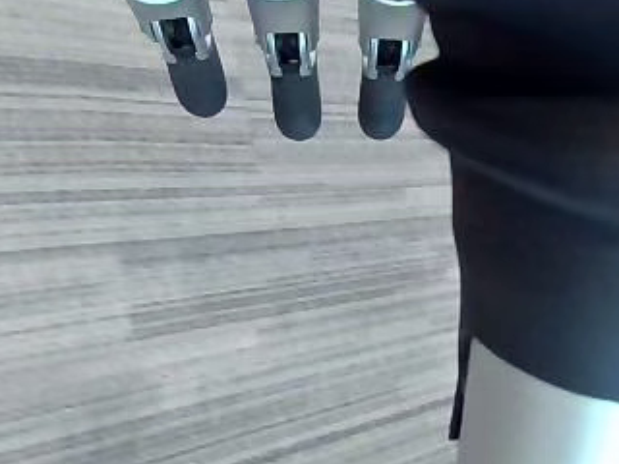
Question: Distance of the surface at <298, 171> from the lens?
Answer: About 29.9 inches.

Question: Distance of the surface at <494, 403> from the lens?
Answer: About 3.1 inches.

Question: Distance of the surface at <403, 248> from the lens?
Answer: About 31.7 inches.

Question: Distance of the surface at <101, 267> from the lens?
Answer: About 25.4 inches.

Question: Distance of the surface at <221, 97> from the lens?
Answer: About 6.9 inches.

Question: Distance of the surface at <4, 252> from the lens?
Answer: About 24.1 inches.

